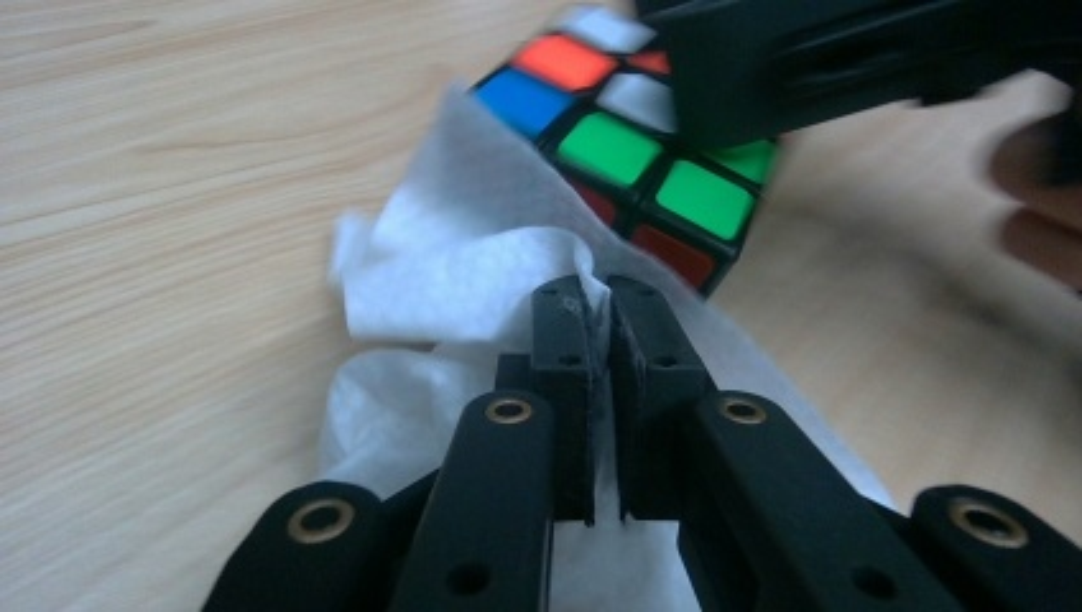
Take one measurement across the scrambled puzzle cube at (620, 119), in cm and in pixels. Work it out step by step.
Actual size ≈ 5.7 cm
Edge pixels: (535, 39), (743, 235)
Size in pixels = √((743 − 535)² + (235 − 39)²) = 286 px
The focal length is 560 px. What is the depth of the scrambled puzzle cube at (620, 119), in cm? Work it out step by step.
Distance = focal length × actual size ÷ size in pixels = 560 × 5.7 ÷ 286 = 11.2 cm
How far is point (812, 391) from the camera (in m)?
0.149
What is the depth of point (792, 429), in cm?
6.6
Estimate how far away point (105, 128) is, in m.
0.150
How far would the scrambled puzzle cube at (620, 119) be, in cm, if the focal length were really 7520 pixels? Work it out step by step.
Distance = focal length × actual size ÷ size in pixels = 7520 × 5.7 ÷ 286 = 149.9 cm
